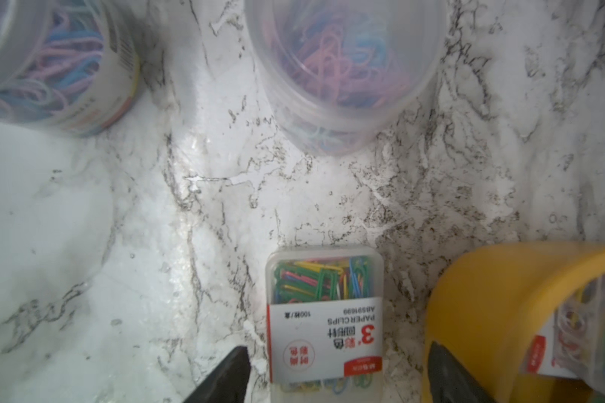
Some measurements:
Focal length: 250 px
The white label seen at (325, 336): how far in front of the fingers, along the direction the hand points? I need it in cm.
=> 1.3 centimetres
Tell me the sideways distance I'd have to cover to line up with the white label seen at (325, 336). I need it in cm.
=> left 0.7 centimetres
